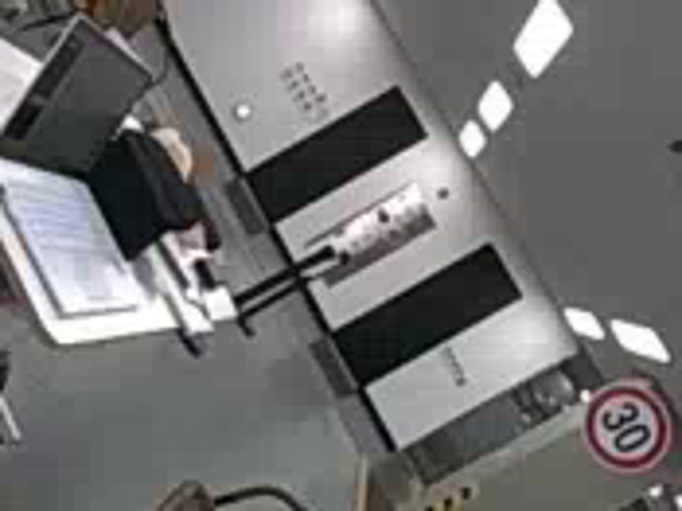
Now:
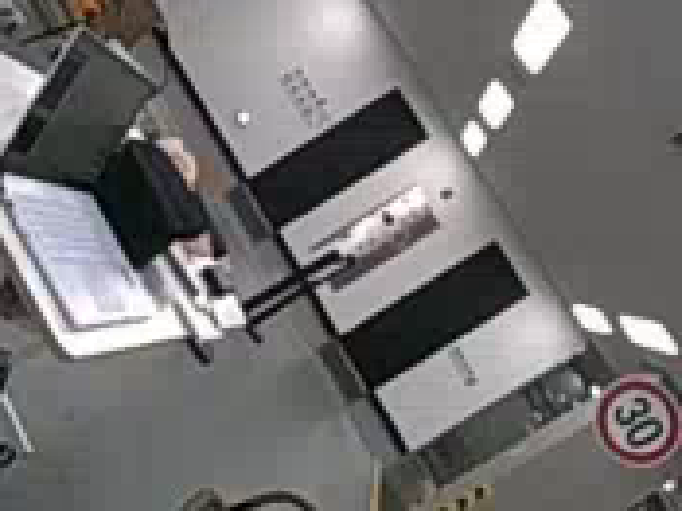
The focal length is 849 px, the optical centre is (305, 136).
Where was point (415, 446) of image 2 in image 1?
[403, 444]
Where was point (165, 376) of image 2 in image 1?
[154, 366]
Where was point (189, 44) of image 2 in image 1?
[190, 36]
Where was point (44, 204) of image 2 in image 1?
[37, 191]
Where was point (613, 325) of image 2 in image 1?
[605, 330]
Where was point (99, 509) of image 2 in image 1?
[83, 494]
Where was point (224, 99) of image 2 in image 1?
[223, 92]
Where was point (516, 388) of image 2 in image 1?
[506, 389]
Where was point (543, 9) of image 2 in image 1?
[545, 12]
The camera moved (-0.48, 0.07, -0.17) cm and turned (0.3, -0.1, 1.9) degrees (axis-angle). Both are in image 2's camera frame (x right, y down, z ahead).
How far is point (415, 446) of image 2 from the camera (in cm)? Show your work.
In image 1: (403, 444)
Lens distortion: small
Without the rotation = (403, 444) rotated by (-0.3, 0.1, -1.9) degrees = (415, 446)
Parallax in x = 415 - 415 = 0 px, too small to triangulate
Estimated depth ≈ 1007.9 cm
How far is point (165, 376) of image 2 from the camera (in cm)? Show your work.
In image 1: (154, 366)
Lens distortion: small
Without the rotation = (154, 366) rotated by (-0.3, 0.1, -1.9) degrees = (163, 376)
Parallax in x = 163 - 165 = -2 px, too small to triangulate
Estimated depth ≈ 396.3 cm
